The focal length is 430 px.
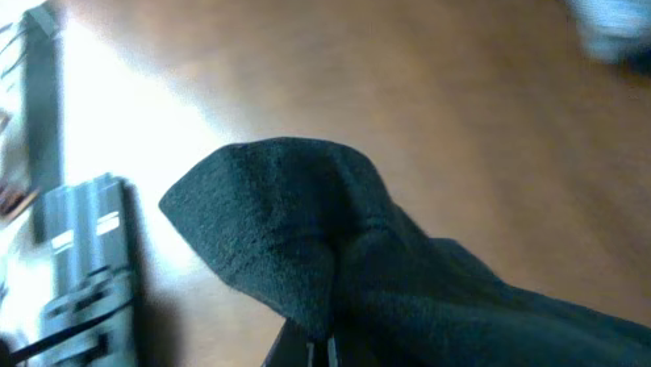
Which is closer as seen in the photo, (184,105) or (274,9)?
(184,105)

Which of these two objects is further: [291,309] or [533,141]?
[533,141]

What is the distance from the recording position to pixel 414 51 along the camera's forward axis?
0.370 meters

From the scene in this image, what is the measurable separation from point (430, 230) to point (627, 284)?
0.404 ft

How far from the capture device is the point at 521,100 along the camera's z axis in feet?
1.089

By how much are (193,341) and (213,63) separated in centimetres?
25.2

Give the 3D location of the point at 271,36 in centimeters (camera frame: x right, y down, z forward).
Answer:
(-5.2, -14.3, 41.0)

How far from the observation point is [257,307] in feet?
1.002

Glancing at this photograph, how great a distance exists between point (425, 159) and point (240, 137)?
15.7cm

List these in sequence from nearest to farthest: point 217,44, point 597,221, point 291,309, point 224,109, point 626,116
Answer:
point 291,309 < point 597,221 < point 626,116 < point 224,109 < point 217,44

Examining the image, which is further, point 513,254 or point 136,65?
point 136,65

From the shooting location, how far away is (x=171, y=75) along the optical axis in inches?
16.29

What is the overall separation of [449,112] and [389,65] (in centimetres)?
7.0

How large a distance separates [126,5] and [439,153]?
387 millimetres

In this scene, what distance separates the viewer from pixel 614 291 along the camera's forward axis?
26.7cm

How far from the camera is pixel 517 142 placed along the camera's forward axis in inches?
12.54

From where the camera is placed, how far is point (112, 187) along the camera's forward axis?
0.356 meters

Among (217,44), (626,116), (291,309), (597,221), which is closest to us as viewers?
(291,309)

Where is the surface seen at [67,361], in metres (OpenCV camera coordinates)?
(-0.180, 0.124, 0.295)

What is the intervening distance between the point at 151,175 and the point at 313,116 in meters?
0.150

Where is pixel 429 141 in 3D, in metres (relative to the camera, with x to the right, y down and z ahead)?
(0.081, -0.033, 0.333)

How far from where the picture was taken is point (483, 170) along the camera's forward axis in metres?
0.315

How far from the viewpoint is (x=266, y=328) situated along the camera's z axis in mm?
298
